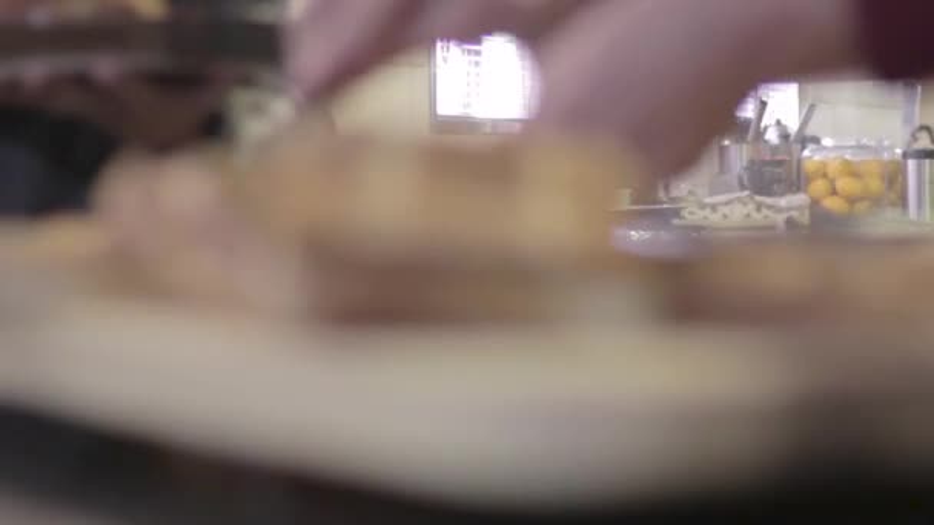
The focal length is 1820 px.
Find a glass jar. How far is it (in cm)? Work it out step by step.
Position in the image: (853, 178)
Edges: (802, 174), (904, 181)
Apparent span = sqrt((904 - 802)^2 + (181 - 174)^2) = 102 px
Actual span: about 20.0 cm
Depth = focal length * actual span / apparent span = 1820 * 20.0 / 102 = 356.9 cm
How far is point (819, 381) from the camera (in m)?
1.03
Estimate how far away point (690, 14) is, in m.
1.74
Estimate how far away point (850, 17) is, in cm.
174.7
